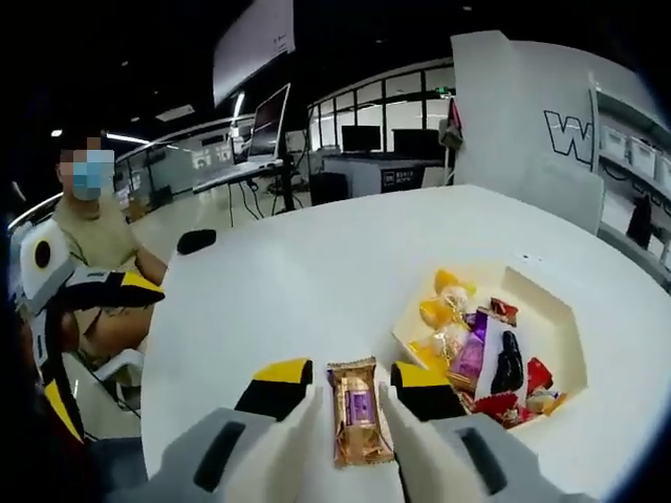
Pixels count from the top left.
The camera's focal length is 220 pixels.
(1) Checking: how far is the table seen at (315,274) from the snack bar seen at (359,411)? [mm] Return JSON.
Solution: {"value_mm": 218}
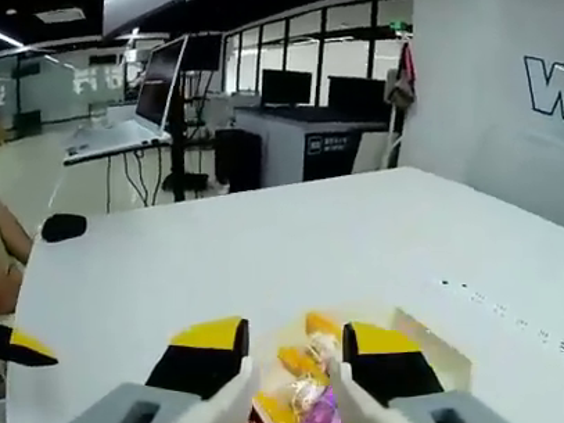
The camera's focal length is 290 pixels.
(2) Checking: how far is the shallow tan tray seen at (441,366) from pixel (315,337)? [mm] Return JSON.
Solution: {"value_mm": 142}
